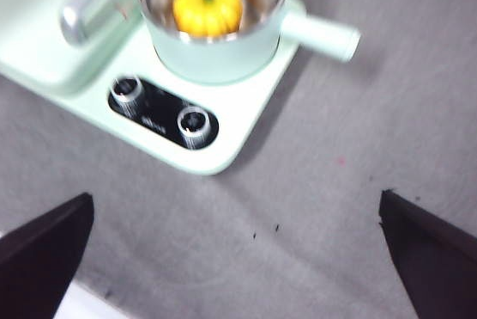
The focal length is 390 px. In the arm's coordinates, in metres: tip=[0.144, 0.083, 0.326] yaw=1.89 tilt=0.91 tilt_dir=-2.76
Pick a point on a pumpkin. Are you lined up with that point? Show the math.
Pumpkin: pixel (207, 3)
Going straight down, the gripper lands at: (256, 298)
Error right in the picture ≈ -0.048 m
Error up in the picture ≈ 0.281 m
Picture right, in the arm's axes = (cos(yaw), sin(yaw)) = (cos(1.89), sin(1.89)) = (-0.314, 0.949)
Picture up, in the arm's axes = (-sin(yaw), cos(yaw)) = (-0.949, -0.314)
Move = error right × picture right + error up × picture up = -0.048 × (-0.314, 0.949) + 0.281 × (-0.949, -0.314) = (-0.252, -0.134) m
Target = tip + move = (0.144, 0.083) + (-0.252, -0.134) = (-0.108, -0.051) m
Distance to move = √((-0.252)² + (-0.134)²) = 0.285 m
Lined up (within 0.02 m)? 0.285 ≥ 0.02, so no
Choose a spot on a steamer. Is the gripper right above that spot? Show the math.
Steamer: pixel (212, 59)
Going straight down, the gripper lands at: (256, 298)
Error right in the picture ≈ -0.040 m
Error up in the picture ≈ 0.208 m
Picture right, in the arm's axes = (cos(yaw), sin(yaw)) = (cos(1.89), sin(1.89)) = (-0.314, 0.949)
Picture up, in the arm's axes = (-sin(yaw), cos(yaw)) = (-0.949, -0.314)
Move = error right × picture right + error up × picture up = -0.040 × (-0.314, 0.949) + 0.208 × (-0.949, -0.314) = (-0.185, -0.103) m
Target = tip + move = (0.144, 0.083) + (-0.185, -0.103) = (-0.041, -0.020) m
Distance to move = √((-0.185)² + (-0.103)²) = 0.212 m
Lined up (within 0.02 m)? 0.212 ≥ 0.02, so no
